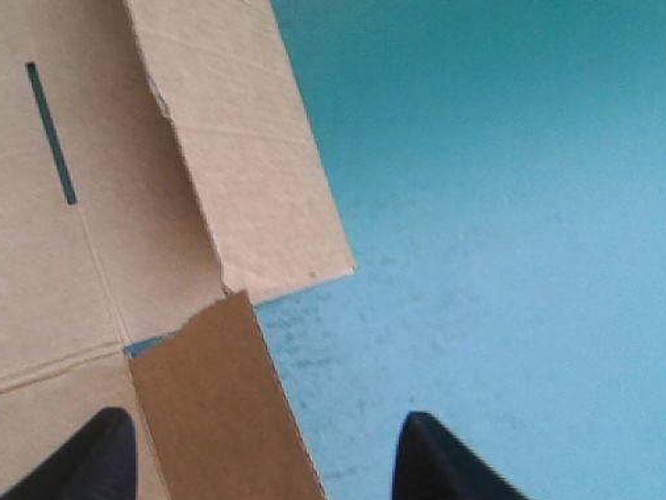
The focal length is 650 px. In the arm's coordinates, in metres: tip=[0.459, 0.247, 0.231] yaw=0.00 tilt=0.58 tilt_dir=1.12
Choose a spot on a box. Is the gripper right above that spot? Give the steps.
Box: at (74, 174)
Spot straight below the gripper: (174, 421)
Error right in the picture ≈ -0.039 m
Error up in the picture ≈ 0.093 m
Picture right, in the arm's axes = (cos(yaw), sin(yaw)) = (cos(0.00), sin(0.00)) = (1.000, 0.000)
Picture up, in the arm's axes = (-sin(yaw), cos(yaw)) = (0.000, 1.000)
Move = error right × picture right + error up × picture up = -0.039 × (1.000, 0.000) + 0.093 × (0.000, 1.000) = (-0.039, 0.093) m
Target = tip + move = (0.459, 0.247) + (-0.039, 0.093) = (0.420, 0.340) m
Length of the move = √((-0.039)² + 0.093²) = 0.101 m
Lined up (within 0.02 m)? 0.101 ≥ 0.02, so no
